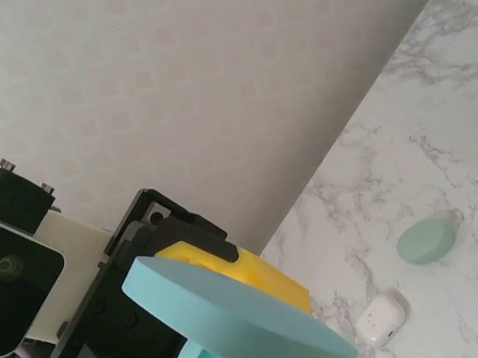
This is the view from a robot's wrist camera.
Which vertical rule-of-thirds line is the white rounded case at x=381, y=317 nearer to: right or left?
Right
Suppose a half-photo thumbnail must exclude the white rounded case at x=381, y=317. Which half, left or right, should it show?
Left
